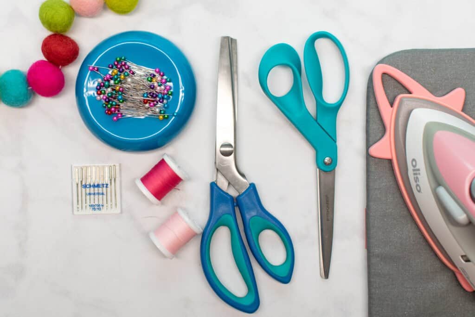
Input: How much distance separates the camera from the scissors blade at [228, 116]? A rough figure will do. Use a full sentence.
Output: From the lens, the scissors blade at [228, 116] is about 610 mm away.
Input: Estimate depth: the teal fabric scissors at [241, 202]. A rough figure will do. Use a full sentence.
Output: From where the picture was taken, the teal fabric scissors at [241, 202] is about 608 mm away.
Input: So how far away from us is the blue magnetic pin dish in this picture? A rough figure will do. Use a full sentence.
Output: Measured from the camera, the blue magnetic pin dish is 607 mm away.
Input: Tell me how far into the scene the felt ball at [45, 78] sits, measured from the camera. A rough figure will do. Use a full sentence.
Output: Relative to the camera, the felt ball at [45, 78] sits at a depth of 596 mm.
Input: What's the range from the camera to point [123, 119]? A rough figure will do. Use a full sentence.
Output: Point [123, 119] is at a depth of 611 mm.
